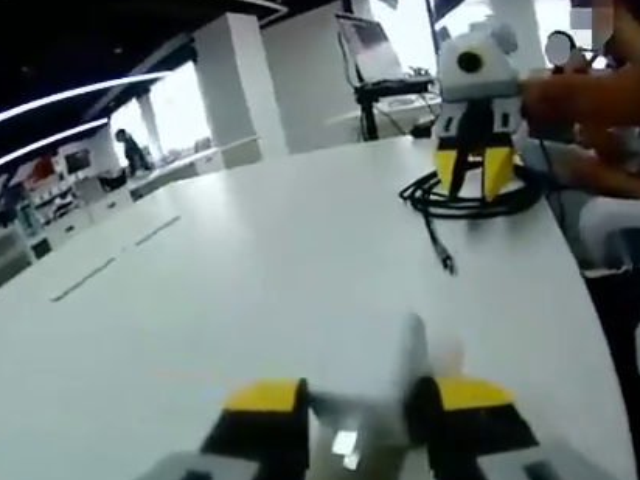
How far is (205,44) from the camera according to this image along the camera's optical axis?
395.4 cm

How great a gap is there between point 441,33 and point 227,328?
5.580 feet

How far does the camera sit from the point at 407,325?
109mm

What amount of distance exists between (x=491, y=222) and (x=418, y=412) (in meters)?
0.204

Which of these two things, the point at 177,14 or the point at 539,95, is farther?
the point at 177,14

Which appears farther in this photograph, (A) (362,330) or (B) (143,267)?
(B) (143,267)

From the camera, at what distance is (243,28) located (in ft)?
12.815

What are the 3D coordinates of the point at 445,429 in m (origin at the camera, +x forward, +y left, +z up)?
(0.071, -0.031, -0.051)

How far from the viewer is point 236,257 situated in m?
0.330

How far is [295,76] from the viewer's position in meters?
4.899

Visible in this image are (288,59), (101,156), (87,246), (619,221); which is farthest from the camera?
(101,156)

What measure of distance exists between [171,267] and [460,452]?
1.173 feet

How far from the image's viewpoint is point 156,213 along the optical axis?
71.8 centimetres

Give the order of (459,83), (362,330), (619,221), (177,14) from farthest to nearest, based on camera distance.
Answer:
(177,14), (619,221), (459,83), (362,330)

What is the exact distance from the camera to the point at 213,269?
12.50 inches

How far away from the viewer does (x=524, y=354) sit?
0.402 feet

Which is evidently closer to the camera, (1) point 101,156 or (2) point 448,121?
(2) point 448,121

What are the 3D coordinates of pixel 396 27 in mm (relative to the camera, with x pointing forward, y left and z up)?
(3902, -1026, 3079)

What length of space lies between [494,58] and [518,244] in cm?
17.3

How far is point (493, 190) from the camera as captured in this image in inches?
8.28

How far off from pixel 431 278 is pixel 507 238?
7.5cm

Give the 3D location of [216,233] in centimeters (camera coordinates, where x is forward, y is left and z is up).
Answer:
(42.6, 14.0, 0.7)

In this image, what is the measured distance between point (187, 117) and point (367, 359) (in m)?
6.043
